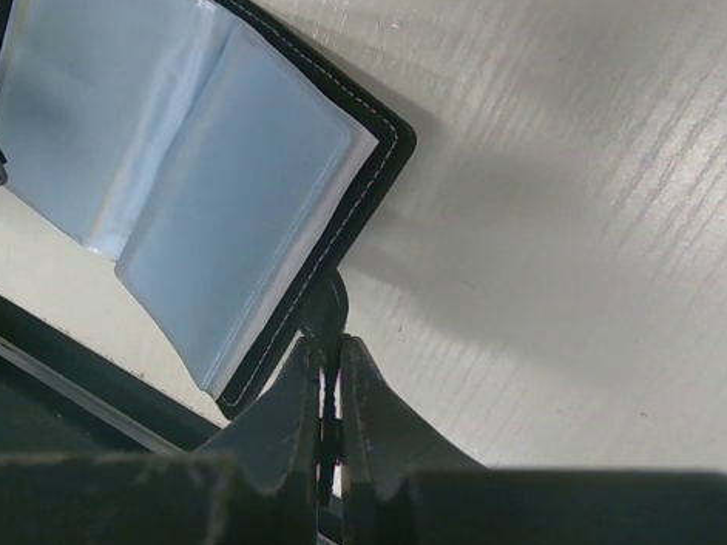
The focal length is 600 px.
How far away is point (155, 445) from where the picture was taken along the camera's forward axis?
0.239m

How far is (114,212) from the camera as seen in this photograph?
0.199 metres

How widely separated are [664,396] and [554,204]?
0.203 feet

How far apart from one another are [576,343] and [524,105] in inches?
2.67

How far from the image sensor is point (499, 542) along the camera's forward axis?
0.031 metres

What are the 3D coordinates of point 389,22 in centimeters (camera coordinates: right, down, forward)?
(0.7, -6.8, 16.4)

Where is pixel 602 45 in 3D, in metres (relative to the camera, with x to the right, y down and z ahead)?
(0.059, -0.056, 0.151)

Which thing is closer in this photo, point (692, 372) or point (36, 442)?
point (692, 372)

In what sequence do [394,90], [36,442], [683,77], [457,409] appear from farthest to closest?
[36,442] → [457,409] → [394,90] → [683,77]

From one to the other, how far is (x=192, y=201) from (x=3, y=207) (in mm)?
98

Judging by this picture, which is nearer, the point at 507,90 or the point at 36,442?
the point at 507,90

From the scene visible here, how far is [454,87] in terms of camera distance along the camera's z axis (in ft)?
0.538

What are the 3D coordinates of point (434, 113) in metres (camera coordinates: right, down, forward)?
(0.019, -0.044, 0.167)

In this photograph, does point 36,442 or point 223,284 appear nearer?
point 223,284

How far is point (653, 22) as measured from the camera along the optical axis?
0.481ft

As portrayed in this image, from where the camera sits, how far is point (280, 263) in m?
0.161

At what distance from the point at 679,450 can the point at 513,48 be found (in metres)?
0.120

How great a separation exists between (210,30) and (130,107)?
0.119 feet

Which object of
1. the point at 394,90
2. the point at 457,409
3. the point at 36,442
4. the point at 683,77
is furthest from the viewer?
the point at 36,442

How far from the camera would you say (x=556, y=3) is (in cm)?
15.2

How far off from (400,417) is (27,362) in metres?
0.220

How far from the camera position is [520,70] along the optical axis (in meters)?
0.158

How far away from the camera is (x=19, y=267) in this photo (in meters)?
0.232
